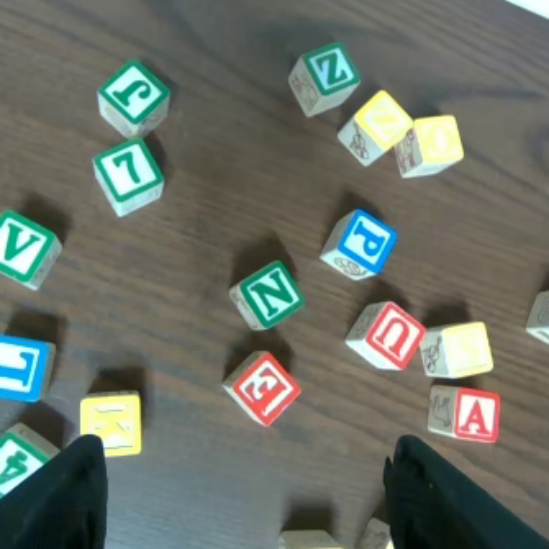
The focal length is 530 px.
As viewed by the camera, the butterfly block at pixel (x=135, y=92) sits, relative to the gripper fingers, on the left.
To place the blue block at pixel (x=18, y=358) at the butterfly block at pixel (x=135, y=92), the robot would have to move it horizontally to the right in the image.
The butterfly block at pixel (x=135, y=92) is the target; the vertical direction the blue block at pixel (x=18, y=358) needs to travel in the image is up.
